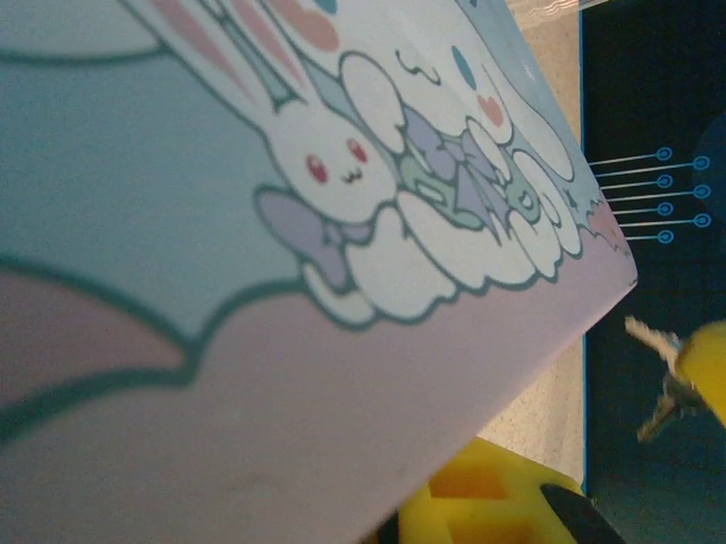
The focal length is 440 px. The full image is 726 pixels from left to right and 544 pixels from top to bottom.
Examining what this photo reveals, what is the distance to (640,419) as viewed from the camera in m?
0.588

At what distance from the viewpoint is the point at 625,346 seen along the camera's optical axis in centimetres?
60.2

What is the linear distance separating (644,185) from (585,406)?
315mm

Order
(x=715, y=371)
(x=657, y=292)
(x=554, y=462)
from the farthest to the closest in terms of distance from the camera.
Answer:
(x=657, y=292), (x=554, y=462), (x=715, y=371)

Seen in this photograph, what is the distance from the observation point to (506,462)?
0.068m

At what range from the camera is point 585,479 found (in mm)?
620

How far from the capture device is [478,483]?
0.062 metres

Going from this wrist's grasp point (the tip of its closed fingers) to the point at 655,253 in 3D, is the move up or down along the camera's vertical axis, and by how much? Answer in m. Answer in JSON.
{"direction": "up", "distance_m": 0.058}

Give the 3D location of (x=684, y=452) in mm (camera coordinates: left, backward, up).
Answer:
(-411, -558, -232)

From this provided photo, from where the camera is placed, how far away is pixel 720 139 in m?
0.547

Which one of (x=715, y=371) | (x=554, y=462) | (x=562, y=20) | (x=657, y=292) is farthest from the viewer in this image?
(x=657, y=292)

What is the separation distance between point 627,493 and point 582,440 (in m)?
0.112

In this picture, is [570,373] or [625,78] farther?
[625,78]

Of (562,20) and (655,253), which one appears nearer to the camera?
(562,20)

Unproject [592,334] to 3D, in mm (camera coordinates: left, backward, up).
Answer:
(-329, -628, -91)

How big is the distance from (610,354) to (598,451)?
0.140 m

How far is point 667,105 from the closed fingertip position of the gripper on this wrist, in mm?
685

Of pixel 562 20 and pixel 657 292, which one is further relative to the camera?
pixel 657 292

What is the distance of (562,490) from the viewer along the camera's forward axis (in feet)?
0.199

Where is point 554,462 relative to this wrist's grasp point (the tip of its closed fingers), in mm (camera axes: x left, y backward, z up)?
(-201, -370, -169)

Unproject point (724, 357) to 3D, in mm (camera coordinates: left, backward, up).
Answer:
(-113, -136, -27)

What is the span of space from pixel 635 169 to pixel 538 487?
66.9cm

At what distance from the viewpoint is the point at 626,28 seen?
2.019ft

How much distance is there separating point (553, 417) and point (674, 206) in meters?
0.337

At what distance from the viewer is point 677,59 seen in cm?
57.7

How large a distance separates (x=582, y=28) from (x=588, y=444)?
0.611 meters
